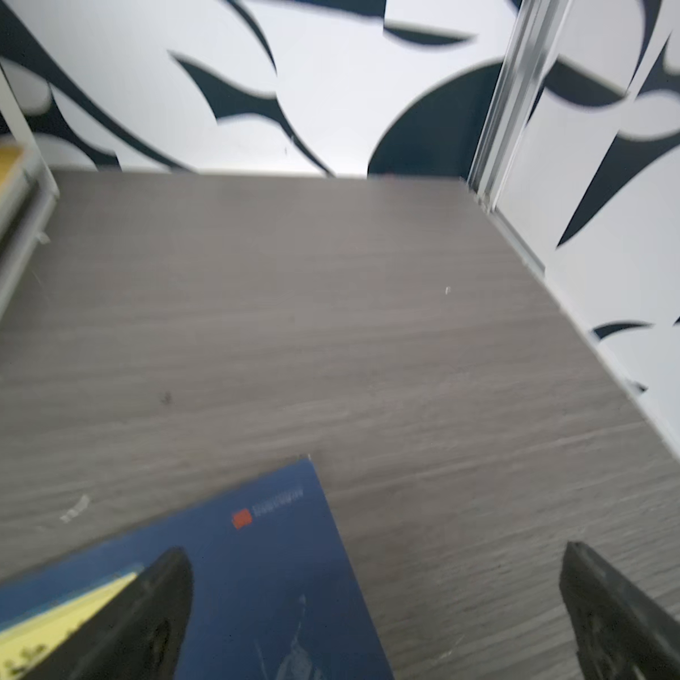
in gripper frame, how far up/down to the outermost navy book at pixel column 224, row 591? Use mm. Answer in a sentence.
For the arm to point straight at the outermost navy book at pixel column 224, row 591, its up/down shift in the end effector's frame is 61 mm down.
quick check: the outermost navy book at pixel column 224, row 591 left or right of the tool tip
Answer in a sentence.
Relative to my fingers, the outermost navy book at pixel column 224, row 591 is on my left.
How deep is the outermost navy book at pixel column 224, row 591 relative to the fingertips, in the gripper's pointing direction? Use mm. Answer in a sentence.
Moving straight along its axis, the tool tip reaches the level of the outermost navy book at pixel column 224, row 591 after 32 mm.
